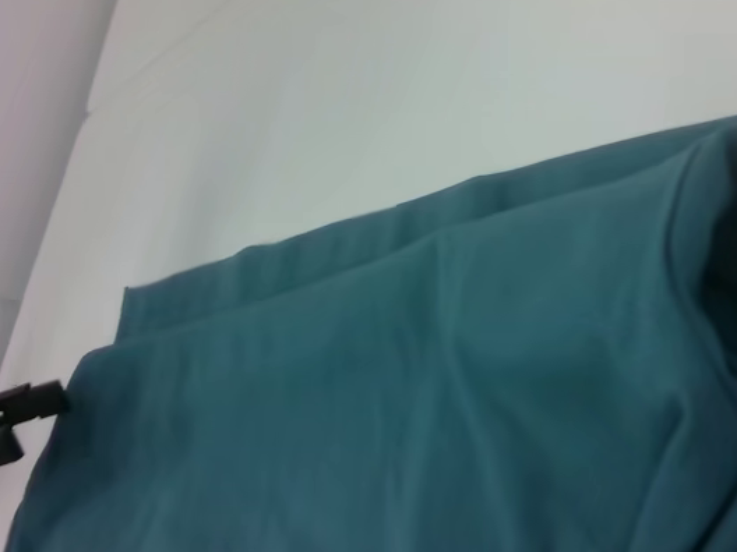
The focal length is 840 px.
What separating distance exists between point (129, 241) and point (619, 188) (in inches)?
19.26

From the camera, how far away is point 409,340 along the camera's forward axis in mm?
314

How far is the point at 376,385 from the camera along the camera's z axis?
32.4 centimetres

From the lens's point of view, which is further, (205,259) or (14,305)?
(14,305)

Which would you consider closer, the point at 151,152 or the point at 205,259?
the point at 205,259

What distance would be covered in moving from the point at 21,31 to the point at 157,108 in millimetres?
328

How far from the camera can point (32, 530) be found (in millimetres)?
494

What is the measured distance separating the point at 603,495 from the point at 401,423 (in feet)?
0.313

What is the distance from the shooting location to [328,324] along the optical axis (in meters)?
0.365

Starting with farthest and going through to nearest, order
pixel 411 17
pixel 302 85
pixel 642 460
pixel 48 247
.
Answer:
1. pixel 48 247
2. pixel 302 85
3. pixel 411 17
4. pixel 642 460

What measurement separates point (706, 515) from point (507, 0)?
242mm

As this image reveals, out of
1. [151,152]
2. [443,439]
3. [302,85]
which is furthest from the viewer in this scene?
[151,152]

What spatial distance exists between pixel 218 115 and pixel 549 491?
0.433 metres

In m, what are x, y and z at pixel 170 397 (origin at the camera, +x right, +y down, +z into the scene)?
(-0.106, 0.066, 0.460)

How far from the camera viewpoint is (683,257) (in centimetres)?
22.1

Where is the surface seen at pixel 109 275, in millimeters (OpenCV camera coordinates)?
(-203, -1, 677)

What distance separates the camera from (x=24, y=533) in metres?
0.496

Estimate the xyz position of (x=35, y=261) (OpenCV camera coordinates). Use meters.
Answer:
(-0.338, -0.015, 0.882)

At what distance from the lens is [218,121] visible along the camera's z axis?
0.598 meters

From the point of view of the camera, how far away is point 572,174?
0.950 feet

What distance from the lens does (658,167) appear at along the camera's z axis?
0.785 feet

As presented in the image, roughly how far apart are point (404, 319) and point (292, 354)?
0.261ft

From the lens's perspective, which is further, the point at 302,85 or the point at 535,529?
the point at 302,85
